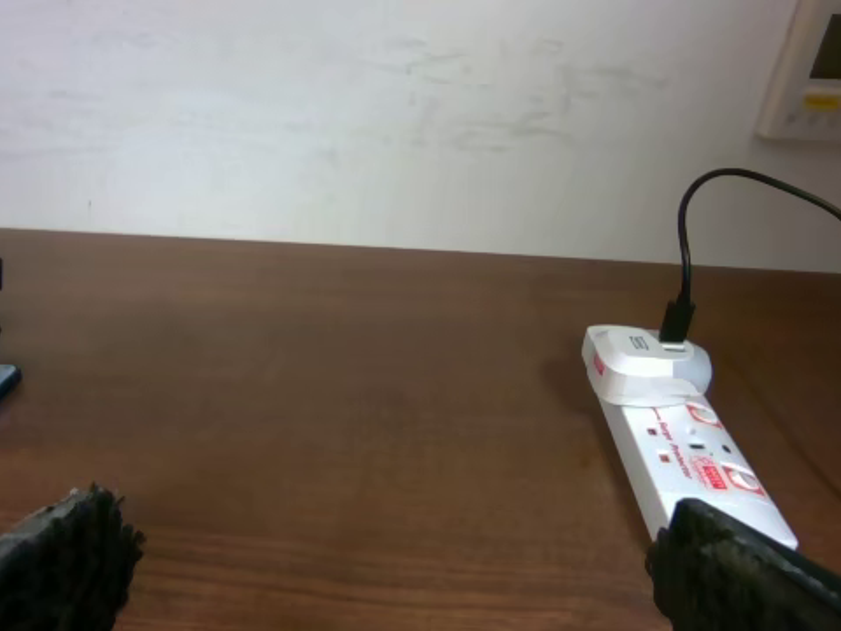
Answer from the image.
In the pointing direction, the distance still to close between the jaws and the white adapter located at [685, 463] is 18 centimetres.
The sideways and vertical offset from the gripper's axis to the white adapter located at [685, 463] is 16 centimetres right and 13 centimetres down.
